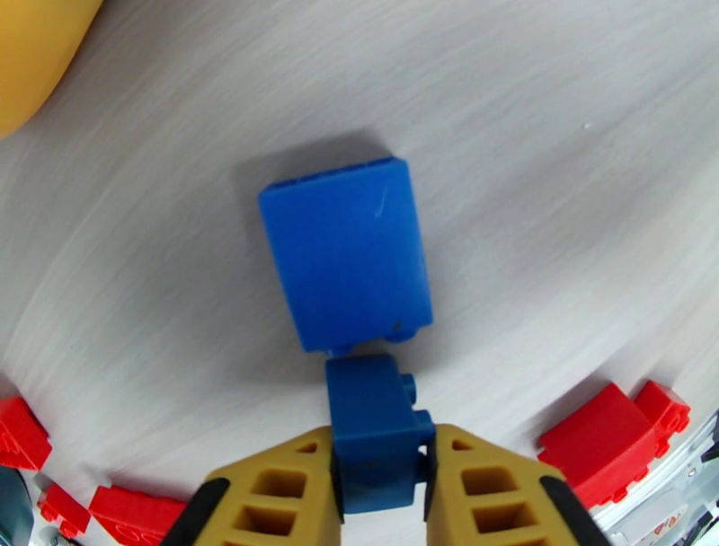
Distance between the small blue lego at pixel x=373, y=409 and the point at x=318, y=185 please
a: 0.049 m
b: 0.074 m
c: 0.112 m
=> a: 0.049 m
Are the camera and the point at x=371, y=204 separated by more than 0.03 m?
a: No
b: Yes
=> b: Yes
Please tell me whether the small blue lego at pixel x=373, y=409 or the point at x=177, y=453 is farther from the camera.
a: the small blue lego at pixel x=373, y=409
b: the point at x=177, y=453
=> b: the point at x=177, y=453
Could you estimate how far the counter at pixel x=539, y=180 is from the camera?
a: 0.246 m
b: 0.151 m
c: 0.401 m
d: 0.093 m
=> d: 0.093 m
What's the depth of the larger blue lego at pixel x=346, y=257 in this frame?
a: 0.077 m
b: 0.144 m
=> a: 0.077 m
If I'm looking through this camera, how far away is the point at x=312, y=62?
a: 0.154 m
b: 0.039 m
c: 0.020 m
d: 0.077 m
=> d: 0.077 m
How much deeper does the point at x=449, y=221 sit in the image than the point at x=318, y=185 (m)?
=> 0.022 m.
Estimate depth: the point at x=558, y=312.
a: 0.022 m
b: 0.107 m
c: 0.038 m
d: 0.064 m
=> b: 0.107 m
